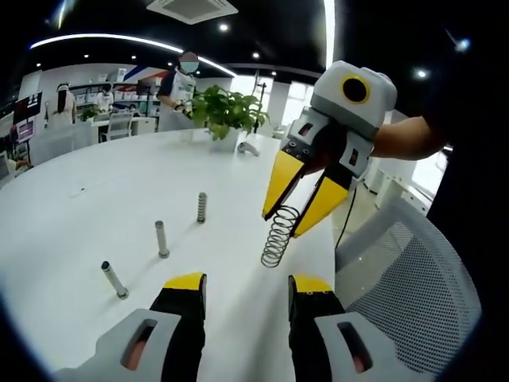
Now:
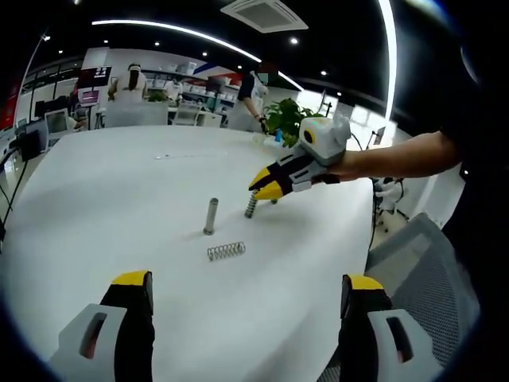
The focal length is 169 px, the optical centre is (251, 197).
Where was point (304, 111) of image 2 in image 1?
[232, 96]
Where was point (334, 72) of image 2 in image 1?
[267, 53]
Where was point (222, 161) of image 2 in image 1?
[141, 178]
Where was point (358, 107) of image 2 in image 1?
[295, 83]
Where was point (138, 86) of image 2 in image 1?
[67, 107]
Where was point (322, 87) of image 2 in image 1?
[255, 69]
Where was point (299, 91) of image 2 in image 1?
[232, 77]
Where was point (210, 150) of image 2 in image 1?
[130, 166]
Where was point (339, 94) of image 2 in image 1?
[273, 73]
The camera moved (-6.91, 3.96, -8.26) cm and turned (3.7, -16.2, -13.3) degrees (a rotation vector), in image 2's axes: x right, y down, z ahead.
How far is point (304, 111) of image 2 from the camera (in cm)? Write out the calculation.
Match in image 1: (232, 96)
Lens distortion: too large to triangulate
Estimated depth ~ 79.6 cm
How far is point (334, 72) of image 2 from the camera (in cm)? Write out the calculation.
Match in image 1: (267, 53)
Lens distortion: too large to triangulate
Estimated depth ~ 313.1 cm
